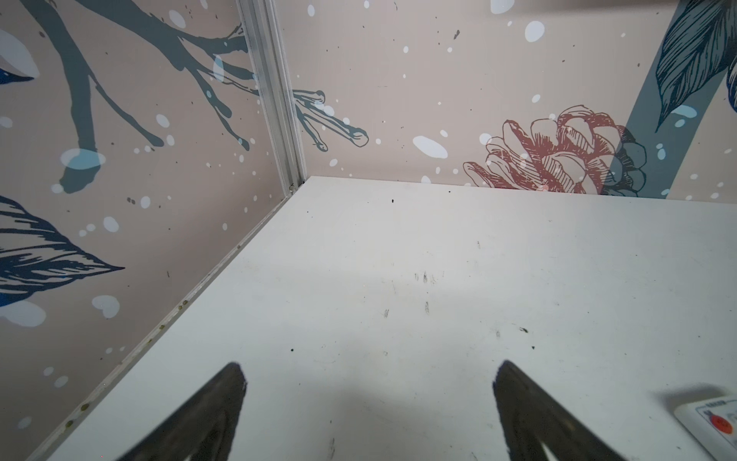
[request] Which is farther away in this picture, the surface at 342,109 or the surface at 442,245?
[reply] the surface at 342,109
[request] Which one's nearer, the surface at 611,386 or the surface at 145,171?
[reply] Going with the surface at 611,386.
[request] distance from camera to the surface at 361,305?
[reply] Its depth is about 25.9cm.
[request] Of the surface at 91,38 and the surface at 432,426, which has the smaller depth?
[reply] The nearer one is the surface at 432,426.
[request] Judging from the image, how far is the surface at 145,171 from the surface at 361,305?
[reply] ~27.3cm
